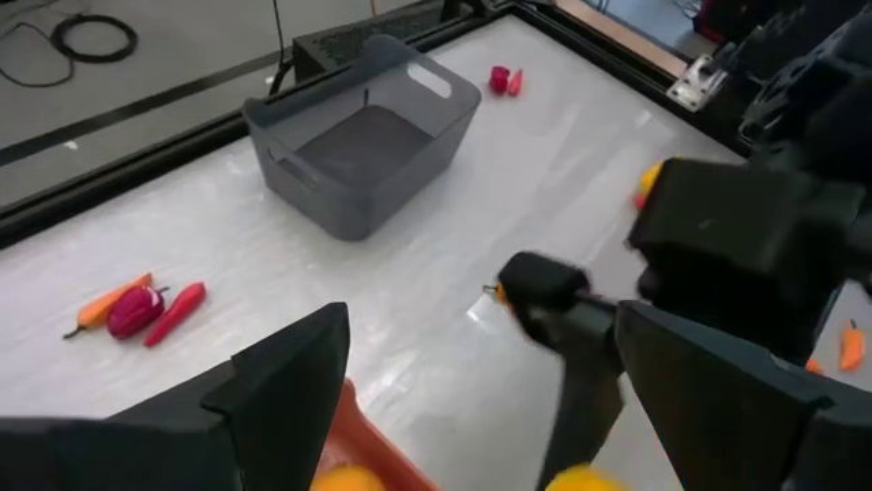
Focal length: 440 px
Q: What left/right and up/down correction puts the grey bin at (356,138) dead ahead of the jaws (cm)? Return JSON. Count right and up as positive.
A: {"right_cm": -10.1, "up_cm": 0.6}
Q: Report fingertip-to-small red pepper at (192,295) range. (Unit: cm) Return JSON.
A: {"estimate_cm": 29.3}
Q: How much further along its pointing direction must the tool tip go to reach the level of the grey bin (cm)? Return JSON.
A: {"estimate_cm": 39.0}
